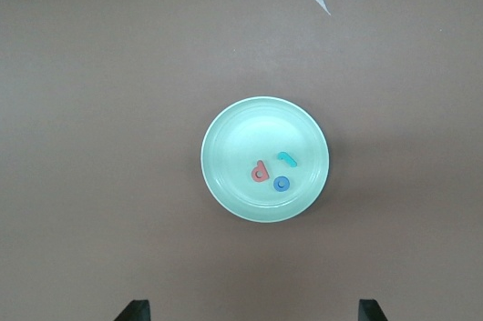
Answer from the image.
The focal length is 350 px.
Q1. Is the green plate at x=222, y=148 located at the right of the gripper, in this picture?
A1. Nope

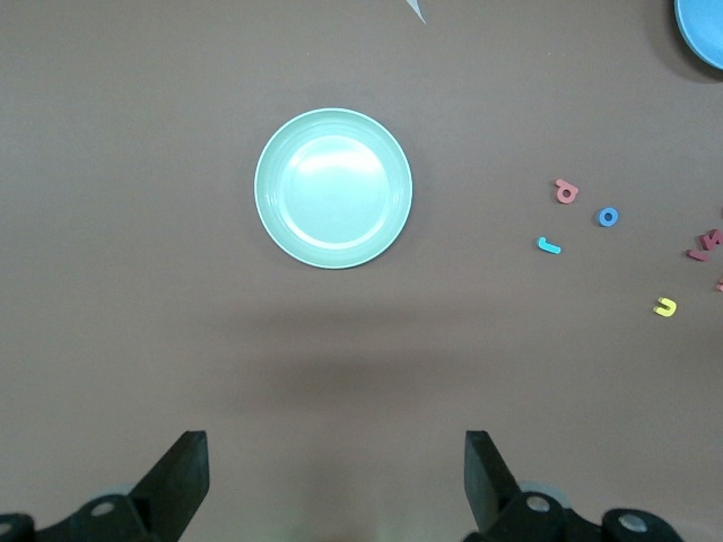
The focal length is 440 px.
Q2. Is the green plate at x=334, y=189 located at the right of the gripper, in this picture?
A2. Nope

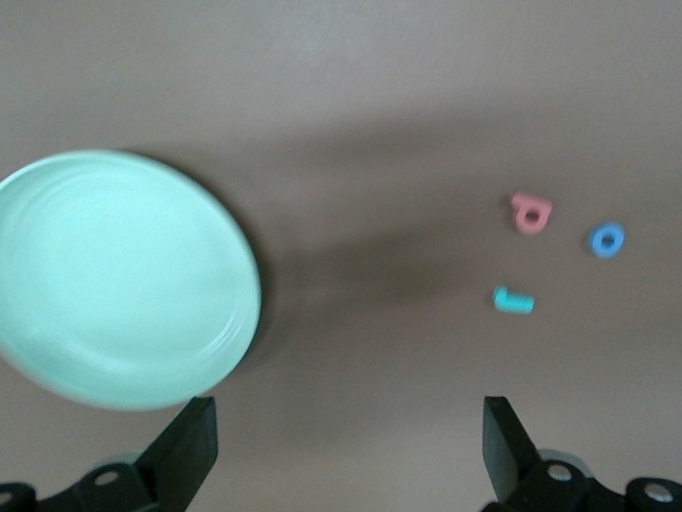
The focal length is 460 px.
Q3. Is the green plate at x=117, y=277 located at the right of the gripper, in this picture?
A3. Nope

